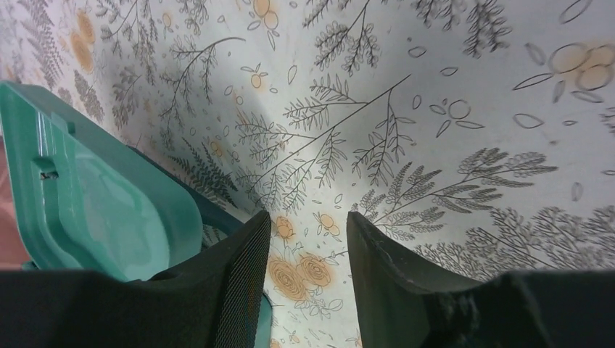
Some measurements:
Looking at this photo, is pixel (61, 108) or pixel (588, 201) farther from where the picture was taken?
pixel (61, 108)

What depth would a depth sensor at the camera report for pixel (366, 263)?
96 millimetres

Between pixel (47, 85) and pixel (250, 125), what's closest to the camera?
pixel (250, 125)

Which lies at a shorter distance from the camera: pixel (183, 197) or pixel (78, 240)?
pixel (183, 197)

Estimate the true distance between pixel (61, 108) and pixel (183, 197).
114 millimetres

